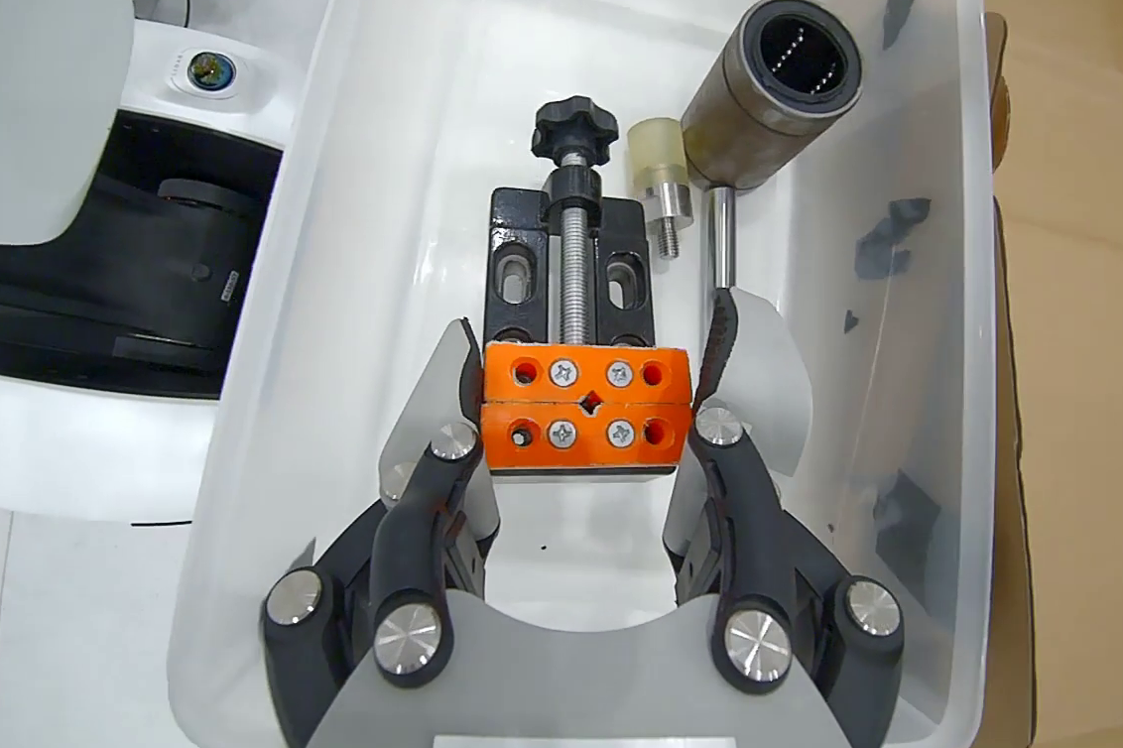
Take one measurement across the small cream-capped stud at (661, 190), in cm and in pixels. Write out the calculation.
Real size ~ 6.2 cm
Endpoints: (650, 118), (673, 258)
Size in pixels = sqrt((673 - 650)**2 + (258 - 118)**2) = 142 px
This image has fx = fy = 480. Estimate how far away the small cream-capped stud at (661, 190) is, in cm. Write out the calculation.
Depth = focal length * real size / size in pixels = 480 * 6.2 / 142 = 21.0 cm
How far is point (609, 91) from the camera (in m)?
0.231
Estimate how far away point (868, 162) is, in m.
0.186
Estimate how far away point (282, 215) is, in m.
0.115
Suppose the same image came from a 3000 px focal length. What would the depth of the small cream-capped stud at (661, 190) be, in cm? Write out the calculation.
Depth = focal length * real size / size in pixels = 3000 * 6.2 / 142 = 131.0 cm
